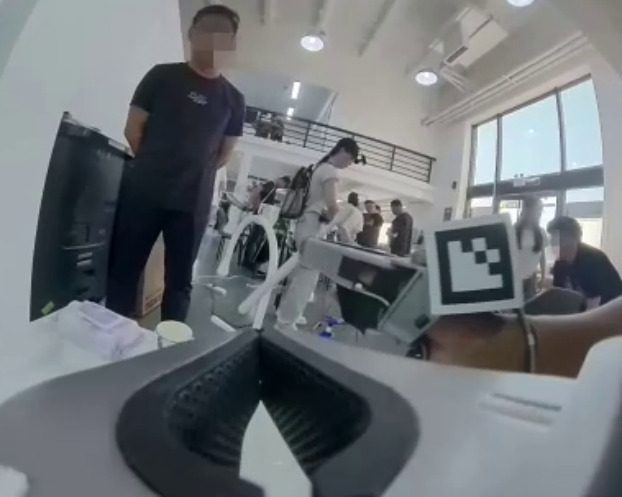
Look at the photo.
The distance between the lens and the spot at (59, 161) is 634 millimetres.
A string stretched from the spot at (350, 302) to the cup @ (176, 332) would measure 386 millimetres.
In this photo, of the spot at (260, 82) and the cup @ (176, 332), the more distant one is the spot at (260, 82).
The camera's distance to the spot at (306, 274) comes out to 1709 millimetres.
As for the spot at (440, 76) and the spot at (79, 132), the farther away is the spot at (440, 76).
Ranking the spot at (350, 302) and the spot at (278, 2) by depth, the farther comes out as the spot at (278, 2).
Between the spot at (440, 76) and the spot at (260, 82), the distance is 4618 millimetres.
